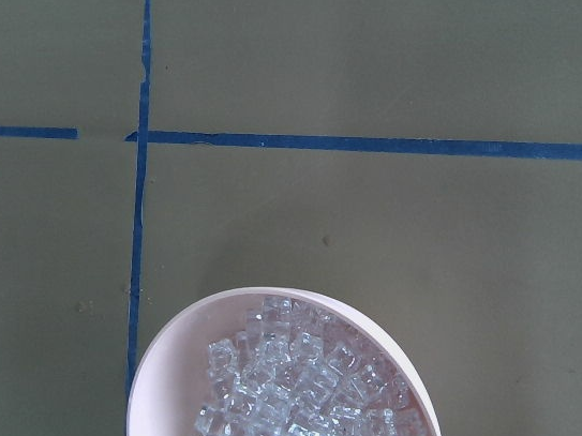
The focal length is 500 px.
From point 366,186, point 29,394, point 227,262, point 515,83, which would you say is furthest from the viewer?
point 29,394

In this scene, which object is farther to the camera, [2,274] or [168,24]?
[2,274]

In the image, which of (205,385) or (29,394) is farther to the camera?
(29,394)

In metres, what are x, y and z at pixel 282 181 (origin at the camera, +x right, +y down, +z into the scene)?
(-0.007, -0.028, 0.383)

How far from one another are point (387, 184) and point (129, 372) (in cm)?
28.4

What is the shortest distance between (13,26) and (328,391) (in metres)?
0.446

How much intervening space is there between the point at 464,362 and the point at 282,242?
15.7 centimetres

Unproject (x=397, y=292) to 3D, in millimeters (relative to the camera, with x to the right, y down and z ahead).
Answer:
(76, 54, 353)

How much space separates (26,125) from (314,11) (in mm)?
301

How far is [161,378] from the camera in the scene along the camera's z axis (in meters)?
0.341

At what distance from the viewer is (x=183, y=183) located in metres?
0.418

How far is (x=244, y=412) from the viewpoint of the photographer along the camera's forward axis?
1.151 ft

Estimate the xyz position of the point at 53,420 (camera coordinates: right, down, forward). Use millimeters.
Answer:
(-227, 194, 486)

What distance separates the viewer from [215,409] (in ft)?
1.195

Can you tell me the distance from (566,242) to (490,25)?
15.1 cm

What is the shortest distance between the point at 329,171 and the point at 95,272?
239 millimetres

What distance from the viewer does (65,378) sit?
1.568 feet

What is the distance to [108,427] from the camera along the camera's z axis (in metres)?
0.461

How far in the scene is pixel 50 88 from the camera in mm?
468

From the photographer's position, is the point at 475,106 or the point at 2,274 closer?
the point at 475,106

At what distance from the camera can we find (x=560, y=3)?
30.4 cm

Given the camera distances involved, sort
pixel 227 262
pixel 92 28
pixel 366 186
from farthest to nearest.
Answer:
pixel 92 28
pixel 227 262
pixel 366 186

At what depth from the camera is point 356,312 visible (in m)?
0.305
